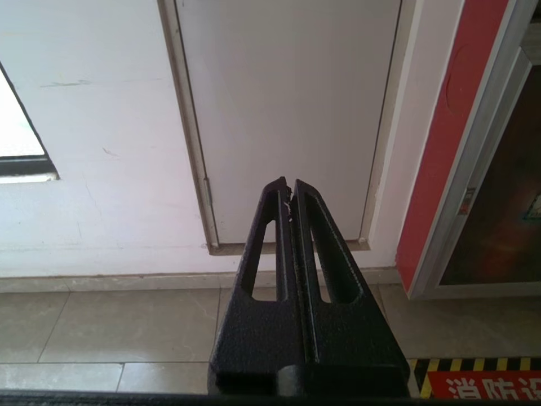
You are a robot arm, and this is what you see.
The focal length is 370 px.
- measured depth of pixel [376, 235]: 125 centimetres
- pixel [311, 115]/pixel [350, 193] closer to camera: pixel [311, 115]
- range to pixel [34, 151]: 110 centimetres
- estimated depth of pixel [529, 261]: 107 centimetres
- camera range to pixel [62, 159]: 104 centimetres
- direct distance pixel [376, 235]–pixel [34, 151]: 113 centimetres
